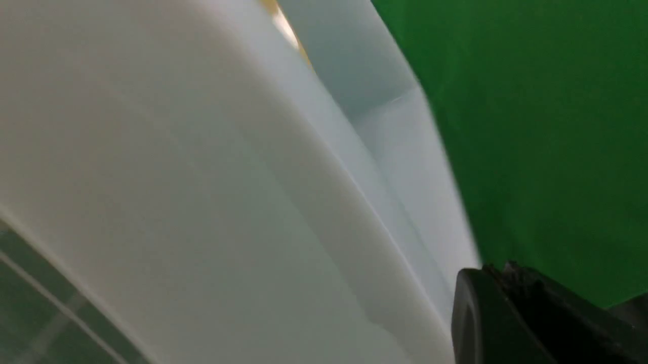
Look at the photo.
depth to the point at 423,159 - 46.7 centimeters.
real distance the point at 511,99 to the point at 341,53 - 22.3 centimeters.
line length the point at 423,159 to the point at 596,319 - 38.2 centimeters.
